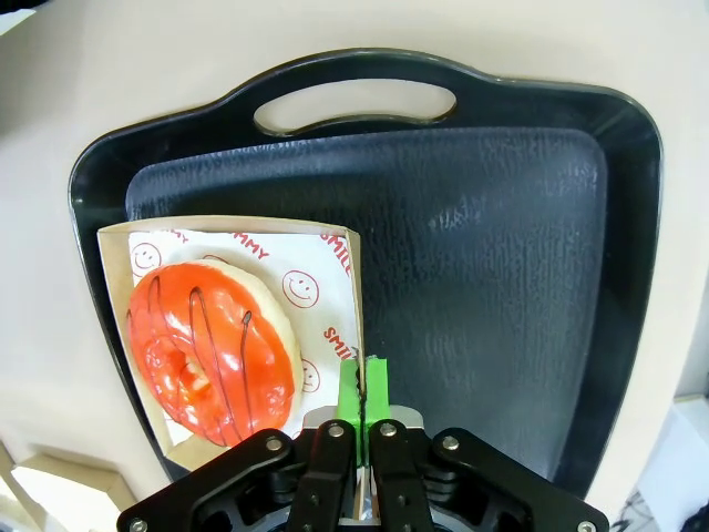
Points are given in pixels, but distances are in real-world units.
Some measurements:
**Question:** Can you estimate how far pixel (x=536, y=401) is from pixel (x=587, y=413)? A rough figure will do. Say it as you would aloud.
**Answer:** thirty-eight millimetres

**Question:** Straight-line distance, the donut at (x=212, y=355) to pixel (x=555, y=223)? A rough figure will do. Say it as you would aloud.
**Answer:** one hundred sixty-eight millimetres

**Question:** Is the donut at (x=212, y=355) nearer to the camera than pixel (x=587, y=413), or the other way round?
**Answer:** the donut at (x=212, y=355)

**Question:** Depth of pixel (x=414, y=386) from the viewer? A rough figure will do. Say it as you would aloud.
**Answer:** two hundred fifteen millimetres

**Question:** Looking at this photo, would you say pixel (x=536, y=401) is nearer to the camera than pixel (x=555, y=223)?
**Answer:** no

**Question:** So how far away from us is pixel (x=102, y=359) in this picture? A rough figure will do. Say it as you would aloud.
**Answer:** two hundred twenty-six millimetres

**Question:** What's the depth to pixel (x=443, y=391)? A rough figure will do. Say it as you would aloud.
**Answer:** two hundred seventeen millimetres

